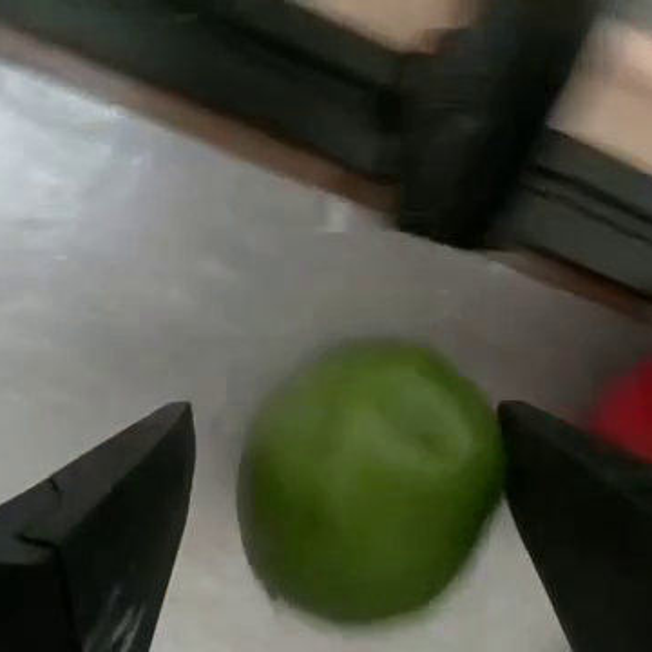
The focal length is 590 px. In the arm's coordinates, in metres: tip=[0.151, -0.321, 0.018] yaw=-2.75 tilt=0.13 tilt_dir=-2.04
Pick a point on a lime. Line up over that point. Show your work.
Lime: at (370, 468)
Going straight down, the gripper lands at: (349, 429)
Error right in the picture ≈ -0.001 m
Error up in the picture ≈ 0.004 m
Picture right, in the arm's axes = (cos(yaw), sin(yaw)) = (cos(-2.75), sin(-2.75)) = (-0.924, -0.382)
Picture up, in the arm's axes = (-sin(yaw), cos(yaw)) = (0.382, -0.924)
Move = error right × picture right + error up × picture up = -0.001 × (-0.924, -0.382) + 0.004 × (0.382, -0.924) = (0.002, -0.003) m
Target = tip + move = (0.151, -0.321) + (0.002, -0.003) = (0.153, -0.324) m
Length of the move = √(0.002² + (-0.003)²) = 0.004 m
Lined up before moving (within 0.02 m)? 0.004 < 0.02, so yes
